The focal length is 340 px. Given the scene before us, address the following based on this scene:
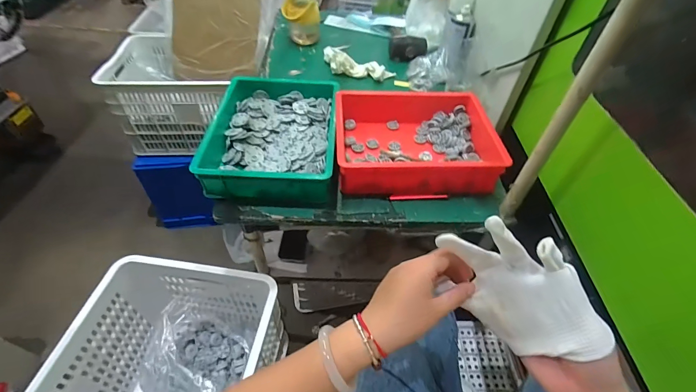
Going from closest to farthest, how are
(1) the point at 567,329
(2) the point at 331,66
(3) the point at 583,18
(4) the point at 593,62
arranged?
(1) the point at 567,329 → (4) the point at 593,62 → (3) the point at 583,18 → (2) the point at 331,66

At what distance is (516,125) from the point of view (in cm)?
87.9

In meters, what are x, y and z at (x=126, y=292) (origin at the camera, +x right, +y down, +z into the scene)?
(-0.520, 0.227, 0.791)

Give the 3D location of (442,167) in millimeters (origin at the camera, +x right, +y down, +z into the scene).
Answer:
(198, -61, 711)

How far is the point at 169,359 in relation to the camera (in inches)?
28.86

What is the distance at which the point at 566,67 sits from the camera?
69.6 centimetres

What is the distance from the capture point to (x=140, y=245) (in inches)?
64.62

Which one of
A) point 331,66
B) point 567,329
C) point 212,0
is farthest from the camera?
point 212,0

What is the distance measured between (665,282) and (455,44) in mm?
887

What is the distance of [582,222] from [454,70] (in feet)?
2.214

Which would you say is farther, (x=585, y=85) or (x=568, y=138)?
(x=568, y=138)

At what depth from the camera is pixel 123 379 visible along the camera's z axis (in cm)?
81.4

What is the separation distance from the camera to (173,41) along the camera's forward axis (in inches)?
58.49

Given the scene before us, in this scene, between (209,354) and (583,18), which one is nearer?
(583,18)

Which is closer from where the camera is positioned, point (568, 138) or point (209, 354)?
point (568, 138)

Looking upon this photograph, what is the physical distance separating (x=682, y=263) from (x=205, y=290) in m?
0.894

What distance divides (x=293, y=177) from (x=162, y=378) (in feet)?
1.867

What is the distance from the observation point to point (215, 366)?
83.9 cm

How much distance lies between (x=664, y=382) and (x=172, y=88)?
1.463 m

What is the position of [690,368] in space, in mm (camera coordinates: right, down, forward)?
(406, 204, 399)

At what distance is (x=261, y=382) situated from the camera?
1.159 feet

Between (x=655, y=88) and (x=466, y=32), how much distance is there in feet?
2.111

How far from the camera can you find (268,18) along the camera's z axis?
58.62 inches
